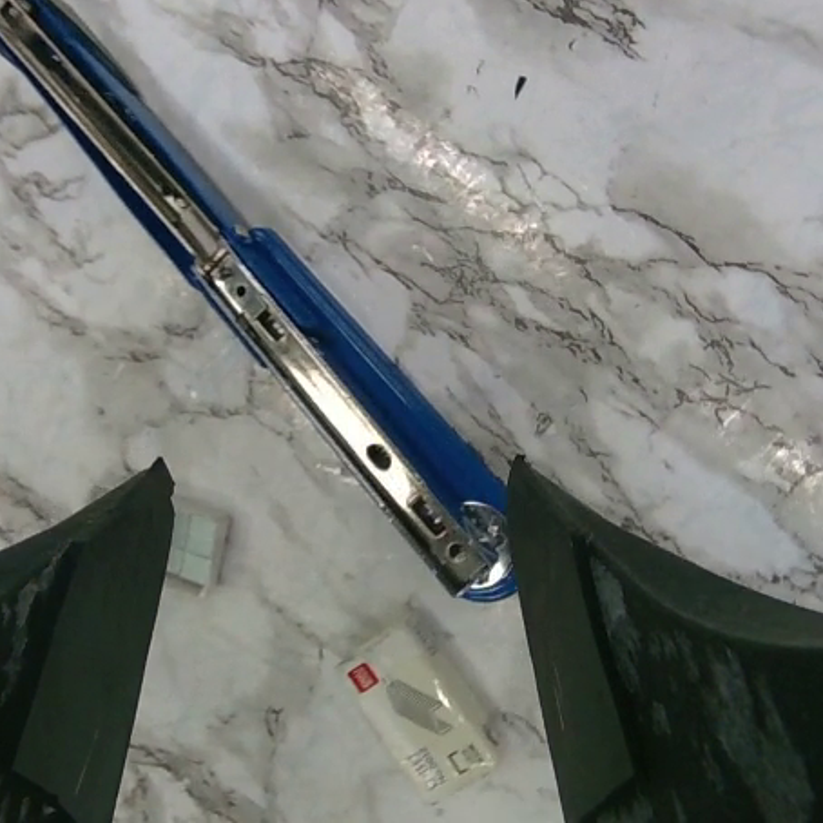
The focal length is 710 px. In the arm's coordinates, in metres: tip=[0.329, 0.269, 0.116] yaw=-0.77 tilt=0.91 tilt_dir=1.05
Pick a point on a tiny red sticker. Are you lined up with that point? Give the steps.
Tiny red sticker: at (365, 678)
Where the gripper would land if lowered straight down: (429, 450)
Offset right in the picture: about -0.022 m
Offset up in the picture: about -0.077 m
Picture right, in the arm's axes = (cos(yaw), sin(yaw)) = (cos(-0.77), sin(-0.77)) = (0.718, -0.696)
Picture up, in the arm's axes = (-sin(yaw), cos(yaw)) = (0.696, 0.718)
Move = offset right * picture right + offset up * picture up = -0.022 * (0.718, -0.696) + (-0.077) * (0.696, 0.718) = (-0.069, -0.040) m
New position = tip + move = (0.329, 0.269) + (-0.069, -0.040) = (0.260, 0.229) m
Length of the move = sqrt((-0.069)^2 + (-0.040)^2) = 0.080 m
Lined up (within 0.02 m)? 0.080 >= 0.02, so no
